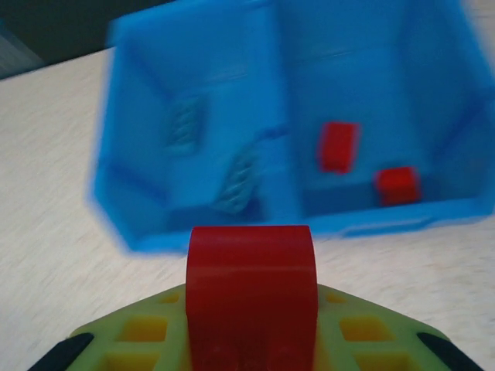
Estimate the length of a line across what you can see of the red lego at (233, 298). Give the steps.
True size ≈ 3.0 cm
Edges: (186, 298), (317, 298)
Apparent size = 317 - 186 = 131 px
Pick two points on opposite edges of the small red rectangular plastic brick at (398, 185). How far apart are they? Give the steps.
True size ≈ 3.4 cm
Edges: (378, 189), (418, 183)
Apparent size = sqrt((418 - 378)^2 + (189 - 183)^2) = 40 px
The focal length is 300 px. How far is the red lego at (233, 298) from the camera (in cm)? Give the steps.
Depth = focal length * true size / apparent size = 300 * 3.0 / 131 = 6.9 cm
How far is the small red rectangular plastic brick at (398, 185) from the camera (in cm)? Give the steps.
Depth = focal length * true size / apparent size = 300 * 3.4 / 40 = 25.5 cm
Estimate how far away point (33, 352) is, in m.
0.327
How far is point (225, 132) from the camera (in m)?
0.363
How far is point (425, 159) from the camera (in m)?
0.294
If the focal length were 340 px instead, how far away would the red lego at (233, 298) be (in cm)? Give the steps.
Depth = focal length * true size / apparent size = 340 * 3.0 / 131 = 7.8 cm
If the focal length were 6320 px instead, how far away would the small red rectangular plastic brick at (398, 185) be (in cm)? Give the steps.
Depth = focal length * true size / apparent size = 6320 * 3.4 / 40 = 537.2 cm
